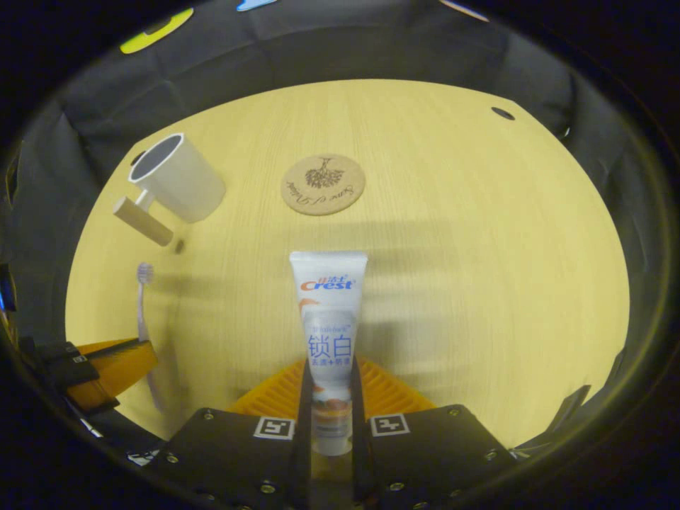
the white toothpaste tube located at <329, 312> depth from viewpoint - 0.11 meters.
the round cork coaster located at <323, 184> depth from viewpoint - 0.22 meters.
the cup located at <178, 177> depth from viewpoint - 0.16 meters.
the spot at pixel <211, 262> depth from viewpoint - 0.20 meters.
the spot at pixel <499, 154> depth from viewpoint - 0.22 meters.
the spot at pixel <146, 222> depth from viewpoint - 0.15 meters.
